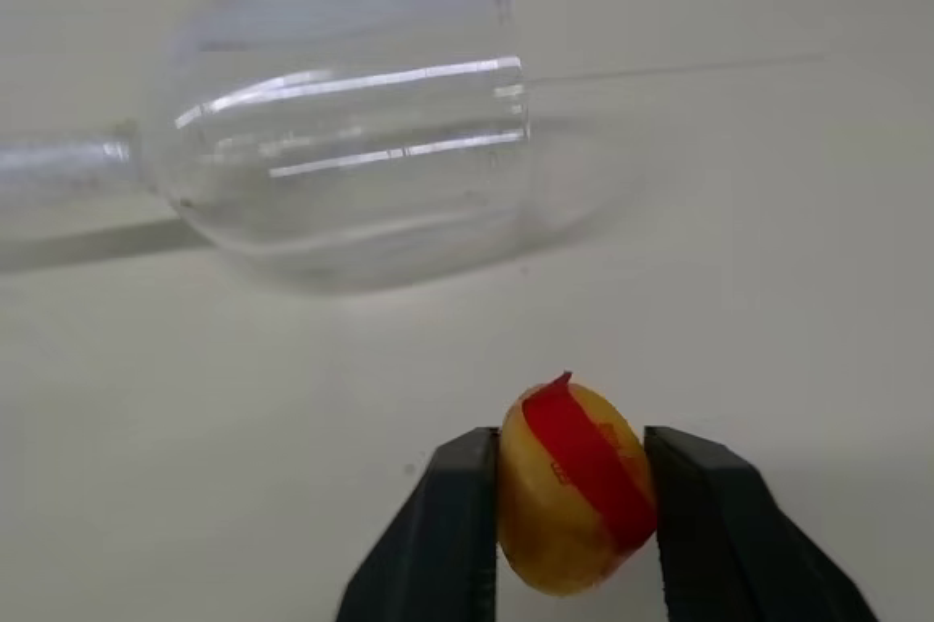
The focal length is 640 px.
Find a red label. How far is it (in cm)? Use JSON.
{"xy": [585, 455], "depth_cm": 8.3}
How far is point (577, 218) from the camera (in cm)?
19.3
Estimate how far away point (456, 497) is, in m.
0.072
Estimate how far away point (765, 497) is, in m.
0.072
